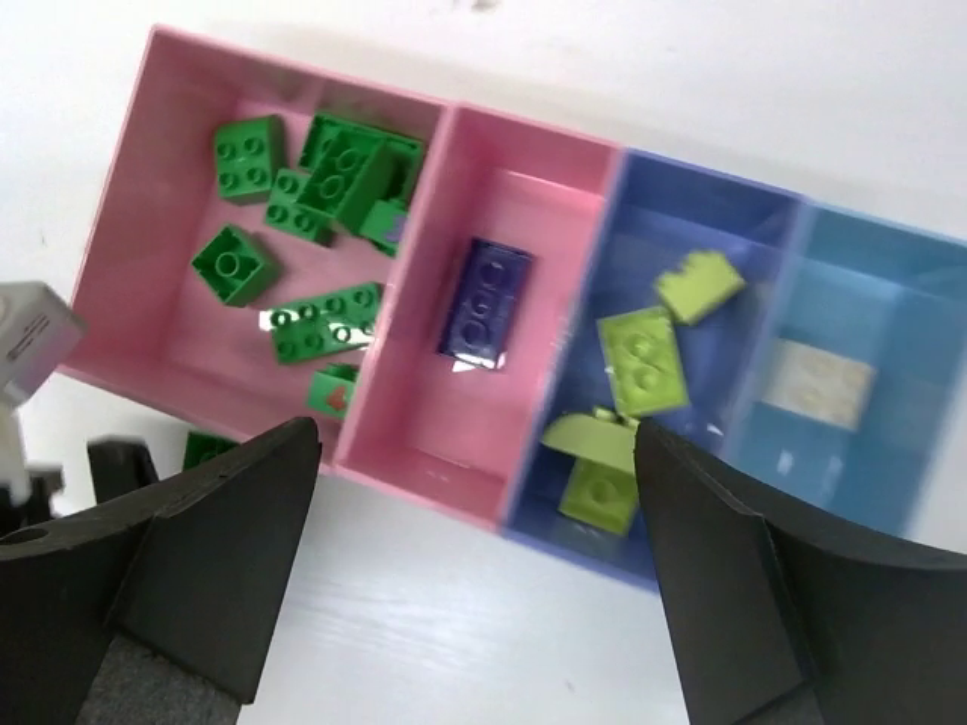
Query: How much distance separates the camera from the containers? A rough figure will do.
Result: 0.31 m
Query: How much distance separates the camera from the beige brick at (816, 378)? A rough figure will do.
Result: 0.27 m
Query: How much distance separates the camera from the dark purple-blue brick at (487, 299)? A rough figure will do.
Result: 0.30 m
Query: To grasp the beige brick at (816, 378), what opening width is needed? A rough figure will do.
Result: 0.04 m
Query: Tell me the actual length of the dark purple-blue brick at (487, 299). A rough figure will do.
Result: 0.06 m
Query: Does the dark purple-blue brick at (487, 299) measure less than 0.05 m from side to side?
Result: Yes
